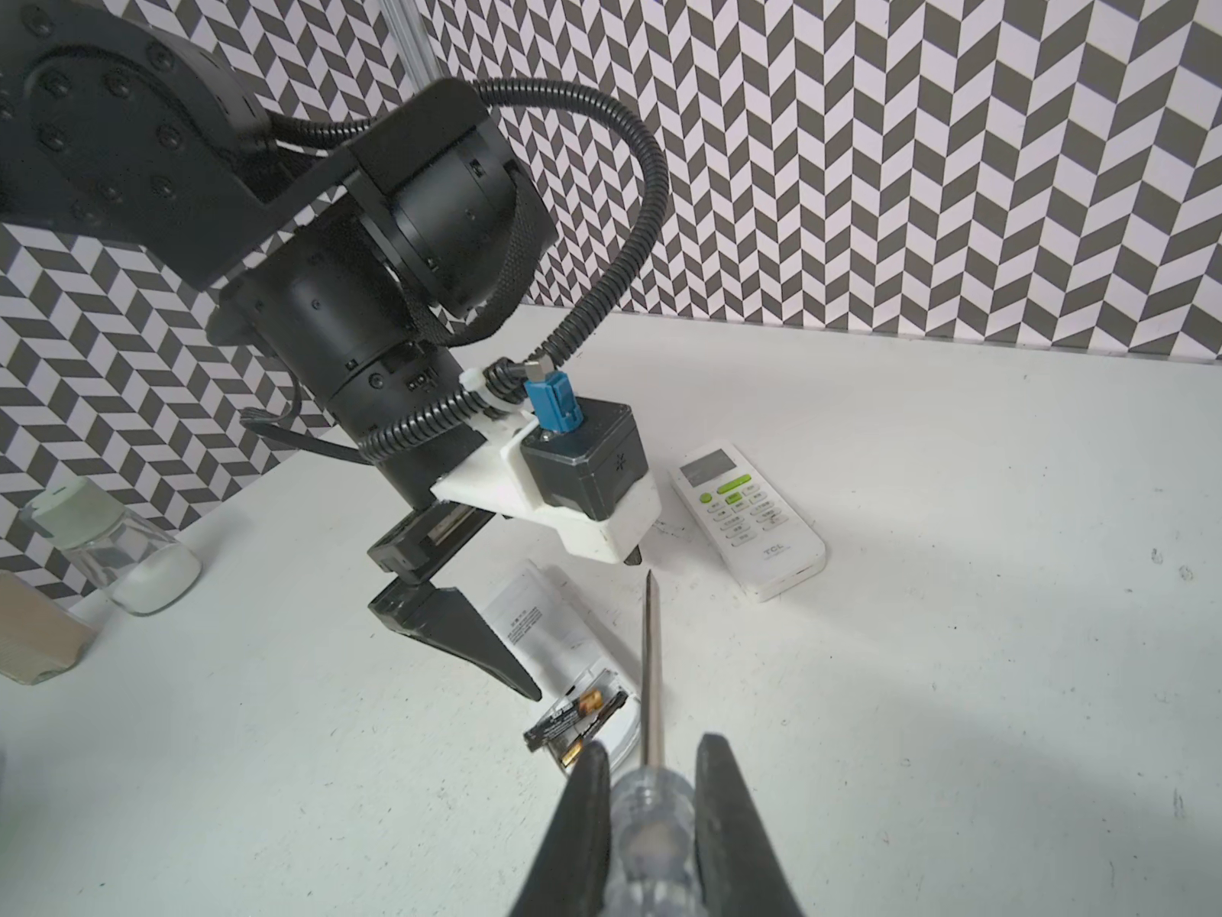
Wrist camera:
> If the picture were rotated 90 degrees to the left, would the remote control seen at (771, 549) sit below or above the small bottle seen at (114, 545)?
Above.
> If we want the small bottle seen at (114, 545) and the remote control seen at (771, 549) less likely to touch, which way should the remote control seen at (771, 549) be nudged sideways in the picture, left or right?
Right.
